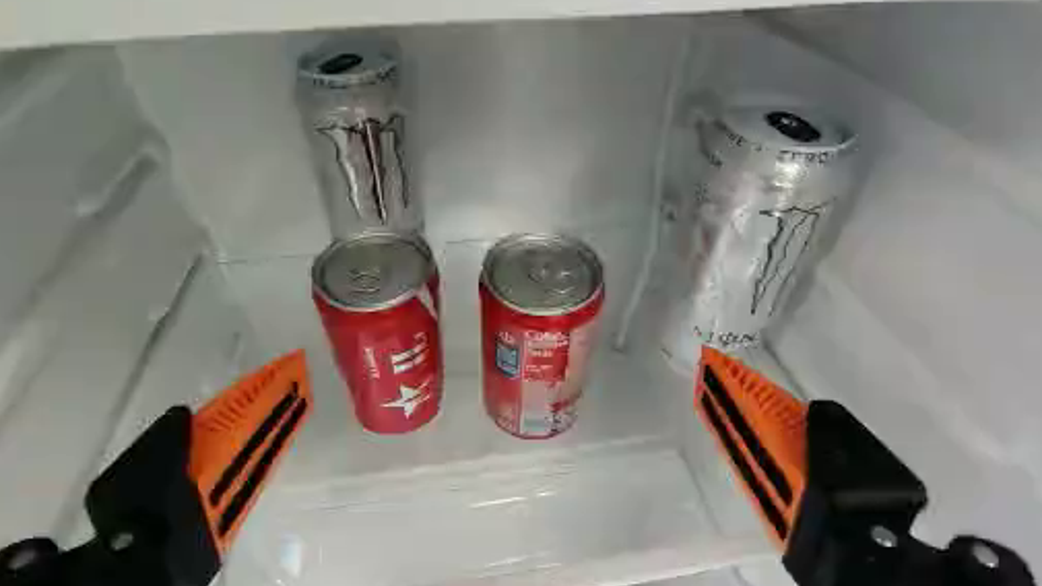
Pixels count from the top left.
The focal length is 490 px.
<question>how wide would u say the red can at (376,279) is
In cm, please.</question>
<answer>4.8</answer>
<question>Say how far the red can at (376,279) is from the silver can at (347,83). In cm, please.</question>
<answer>11.0</answer>
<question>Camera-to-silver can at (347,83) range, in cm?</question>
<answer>25.4</answer>
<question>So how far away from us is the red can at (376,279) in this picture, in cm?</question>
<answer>21.6</answer>
